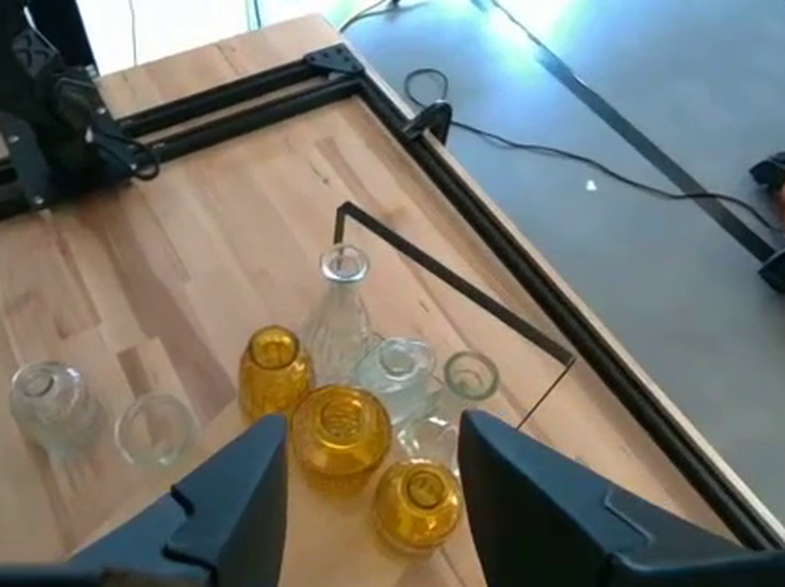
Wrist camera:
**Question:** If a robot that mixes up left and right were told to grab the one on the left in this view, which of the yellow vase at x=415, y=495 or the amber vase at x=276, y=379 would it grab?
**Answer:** the yellow vase

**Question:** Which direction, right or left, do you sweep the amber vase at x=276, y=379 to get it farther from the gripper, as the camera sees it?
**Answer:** left

